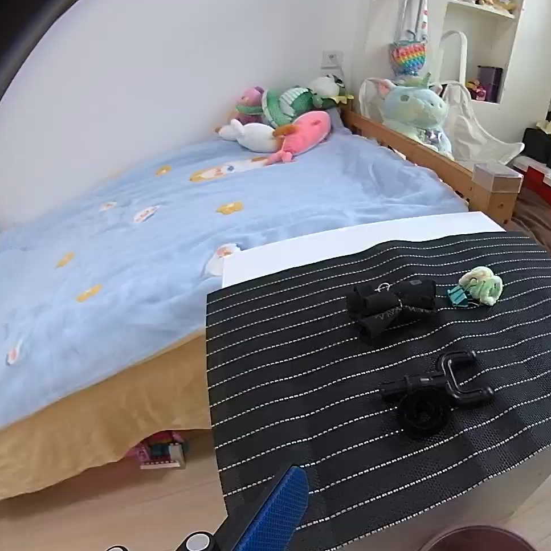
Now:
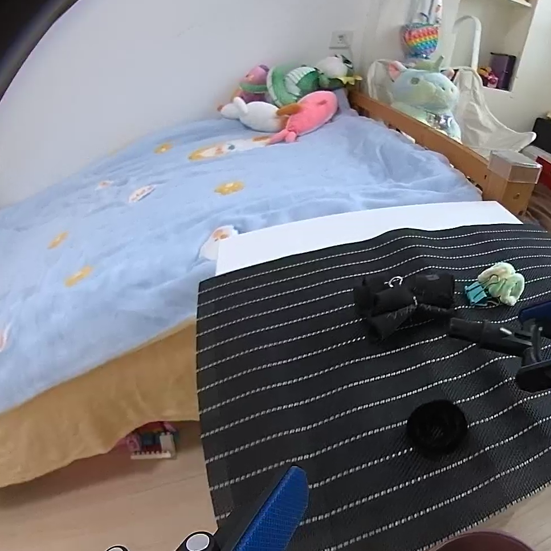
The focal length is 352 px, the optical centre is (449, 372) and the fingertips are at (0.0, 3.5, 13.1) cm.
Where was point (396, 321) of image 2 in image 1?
[384, 321]
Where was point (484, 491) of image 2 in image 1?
[462, 467]
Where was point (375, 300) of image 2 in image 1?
[364, 303]
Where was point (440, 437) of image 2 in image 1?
[426, 421]
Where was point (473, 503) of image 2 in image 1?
[453, 477]
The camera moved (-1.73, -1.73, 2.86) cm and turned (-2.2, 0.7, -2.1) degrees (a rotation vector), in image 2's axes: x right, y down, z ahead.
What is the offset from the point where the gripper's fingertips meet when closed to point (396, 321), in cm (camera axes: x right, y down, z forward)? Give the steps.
Match in image 1: (384, 321)
Lens distortion: small
With the camera's turn undone = (384, 321) rotated by (2.2, -0.7, 2.1) degrees = (381, 305)
Parallax in y = 305 − 321 = -16 px
Pixels from centre = 305 − 372 = -67 px
Depth = (focal length × move down − pixels from centre × move ahead) ÷ parallax = (352 × (-1.73) − (-67) × 2.86) ÷ (-16) = (-608.96 − (-191.62)) ÷ (-16) = -417.34 ÷ (-16) = 26.1 cm
Right of the camera = (x − centre x) × depth ÷ focal length = (396 − 449) × 26.1 ÷ 352 = -3.9 cm
Down from the camera = (y − centre y) × depth ÷ focal length = (321 − 372) × 26.1 ÷ 352 = -3.8 cm
From the fingertips = (right, down, depth) − fingertips = (-3.9, -3.8, 26.1) − (0.0, 3.5, 13.1) = (-3.9, -7.3, 13.0) cm
Between the fingers? no
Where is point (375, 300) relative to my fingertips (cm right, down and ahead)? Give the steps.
Match in image 1: (364, 303)
Lens distortion: small
With the camera's turn undone = (364, 303) rotated by (2.2, -0.7, 2.1) degrees = (362, 285)
Parallax in y = 285 − 300 = -15 px
Pixels from centre = 285 − 372 = -87 px
Depth = (focal length × move down − pixels from centre × move ahead) ÷ parallax = (352 × (-1.73) − (-87) × 2.86) ÷ (-15) = (-608.96 − (-248.82)) ÷ (-15) = -360.14 ÷ (-15) = 24.0 cm
Right of the camera ≈ -5.2 cm
Down from the camera ≈ -5.1 cm
From the fingertips = (right, down, depth) − fingertips = (-5.2, -5.1, 24.0) − (0.0, 3.5, 13.1) = (-5.2, -8.6, 10.9) cm
Between the fingers? no
